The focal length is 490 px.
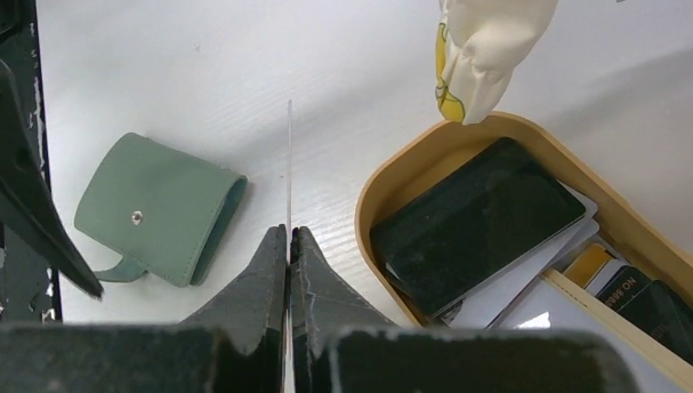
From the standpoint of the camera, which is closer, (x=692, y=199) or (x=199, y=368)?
(x=199, y=368)

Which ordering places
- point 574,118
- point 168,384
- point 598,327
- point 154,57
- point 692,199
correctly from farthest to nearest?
point 154,57 → point 574,118 → point 692,199 → point 598,327 → point 168,384

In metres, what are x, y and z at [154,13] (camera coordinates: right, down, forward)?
(-0.159, -0.152, 0.388)

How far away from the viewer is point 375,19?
1.087 feet

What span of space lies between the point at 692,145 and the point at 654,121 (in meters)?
0.02

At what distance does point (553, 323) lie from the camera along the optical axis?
22.0 cm

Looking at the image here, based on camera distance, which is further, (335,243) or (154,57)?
(154,57)

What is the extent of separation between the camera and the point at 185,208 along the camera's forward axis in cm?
29.6

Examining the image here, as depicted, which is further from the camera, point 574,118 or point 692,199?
point 574,118

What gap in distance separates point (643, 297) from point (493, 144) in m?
0.09

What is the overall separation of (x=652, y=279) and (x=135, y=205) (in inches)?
11.01

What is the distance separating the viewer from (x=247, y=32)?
0.36m

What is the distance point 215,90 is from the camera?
1.128ft

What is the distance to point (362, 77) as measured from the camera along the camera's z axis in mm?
319

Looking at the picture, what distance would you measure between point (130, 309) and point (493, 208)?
0.731ft

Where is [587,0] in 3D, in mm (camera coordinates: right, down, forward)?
(140, -115, 299)

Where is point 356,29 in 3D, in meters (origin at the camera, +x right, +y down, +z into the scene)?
(0.006, -0.113, 0.333)

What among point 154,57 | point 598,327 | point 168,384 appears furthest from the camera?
point 154,57

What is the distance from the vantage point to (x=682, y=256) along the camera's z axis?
0.673ft

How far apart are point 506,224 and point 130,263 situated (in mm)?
218

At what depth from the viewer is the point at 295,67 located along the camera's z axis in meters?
0.33

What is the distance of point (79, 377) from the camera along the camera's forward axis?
1.22 inches

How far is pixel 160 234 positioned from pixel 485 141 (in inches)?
7.67
